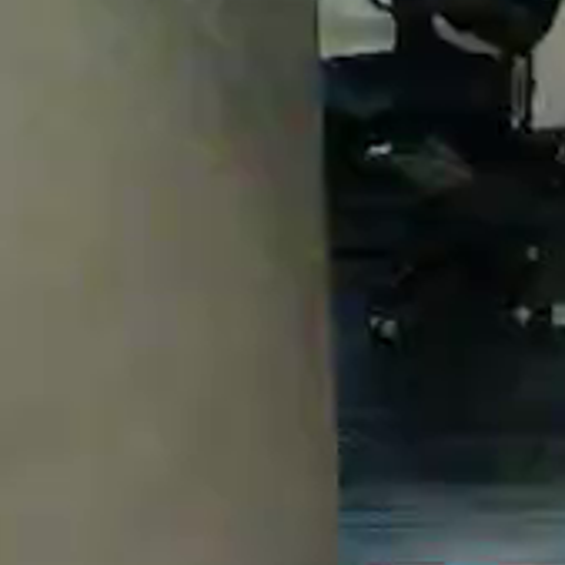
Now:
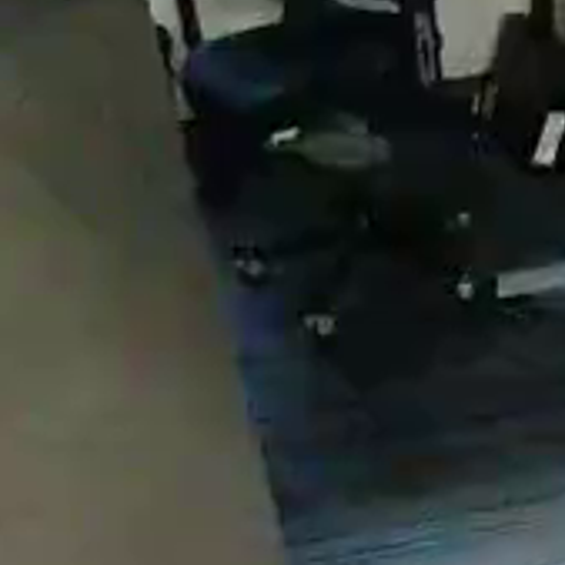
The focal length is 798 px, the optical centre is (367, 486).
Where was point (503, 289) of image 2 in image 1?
[558, 318]
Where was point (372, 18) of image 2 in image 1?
[474, 59]
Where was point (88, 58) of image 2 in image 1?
[272, 21]
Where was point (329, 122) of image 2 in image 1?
[421, 145]
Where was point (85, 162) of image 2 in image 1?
[257, 94]
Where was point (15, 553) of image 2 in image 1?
[162, 361]
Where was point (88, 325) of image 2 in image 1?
[237, 214]
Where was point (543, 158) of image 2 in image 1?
out of view
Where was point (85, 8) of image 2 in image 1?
out of view
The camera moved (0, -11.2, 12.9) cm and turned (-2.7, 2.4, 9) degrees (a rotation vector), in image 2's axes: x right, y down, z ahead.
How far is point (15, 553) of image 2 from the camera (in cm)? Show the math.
In image 1: (162, 361)
Lens distortion: small
Without the rotation = (162, 361) rotated by (2.7, -2.4, -9) degrees = (104, 358)
Shift in y = 358 − 553 = -195 px
Pixels from centre = 358 − 486 = -128 px
Depth = (focal length × move down − pixels from centre × move ahead) ÷ shift = (798 × (-11.2) − (-128) × 12.9) ÷ (-195) = (-8937.6 − (-1651.2)) ÷ (-195) = -7286.4 ÷ (-195) = 37.4 cm
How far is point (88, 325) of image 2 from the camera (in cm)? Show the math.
In image 1: (237, 214)
Lens distortion: small
Without the rotation = (237, 214) rotated by (2.7, -2.4, -9) degrees = (155, 196)
Shift in y = 196 − 325 = -129 px
Pixels from centre = 196 − 486 = -290 px
Depth = (focal length × move down − pixels from centre × move ahead) ÷ shift = (798 × (-11.2) − (-290) × 12.9) ÷ (-129) = (-8937.6 − (-3741)) ÷ (-129) = -5196.6 ÷ (-129) = 40.3 cm
